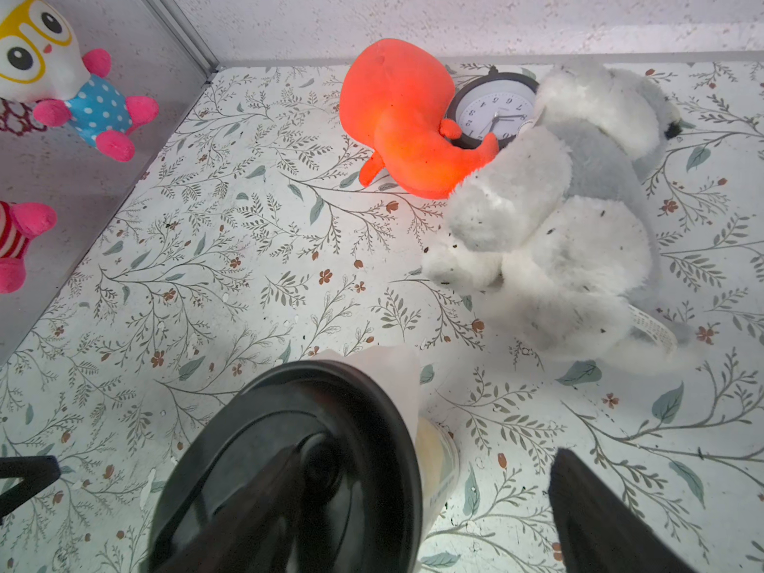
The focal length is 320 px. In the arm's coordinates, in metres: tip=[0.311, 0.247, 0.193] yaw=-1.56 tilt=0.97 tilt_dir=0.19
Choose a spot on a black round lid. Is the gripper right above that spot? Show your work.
Black round lid: pixel (315, 408)
Going straight down, the gripper lands at: (486, 469)
Offset right in the picture ~ -0.039 m
Offset up in the picture ~ 0.017 m
Picture right, in the arm's axes = (cos(yaw), sin(yaw)) = (cos(-1.56), sin(-1.56)) = (0.011, -1.000)
Picture up, in the arm's axes = (-sin(yaw), cos(yaw)) = (1.000, 0.011)
Move = offset right * picture right + offset up * picture up = -0.039 * (0.011, -1.000) + 0.017 * (1.000, 0.011) = (0.017, 0.039) m
New position = tip + move = (0.311, 0.247) + (0.017, 0.039) = (0.328, 0.286) m
Length of the move = sqrt(0.017**2 + 0.039**2) = 0.043 m
Lined up (within 0.02 m)? 0.043 >= 0.02, so no
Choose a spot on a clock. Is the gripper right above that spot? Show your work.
Clock: pixel (493, 103)
Going straight down, the gripper lands at: (486, 469)
Offset right in the picture ~ 0.038 m
Offset up in the picture ~ 0.343 m
Picture right, in the arm's axes = (cos(yaw), sin(yaw)) = (cos(-1.56), sin(-1.56)) = (0.011, -1.000)
Picture up, in the arm's axes = (-sin(yaw), cos(yaw)) = (1.000, 0.011)
Move = offset right * picture right + offset up * picture up = 0.038 * (0.011, -1.000) + 0.343 * (1.000, 0.011) = (0.343, -0.034) m
New position = tip + move = (0.311, 0.247) + (0.343, -0.034) = (0.654, 0.213) m
Length of the move = sqrt(0.343**2 + (-0.034)**2) = 0.345 m
Lined up (within 0.02 m)? 0.345 >= 0.02, so no
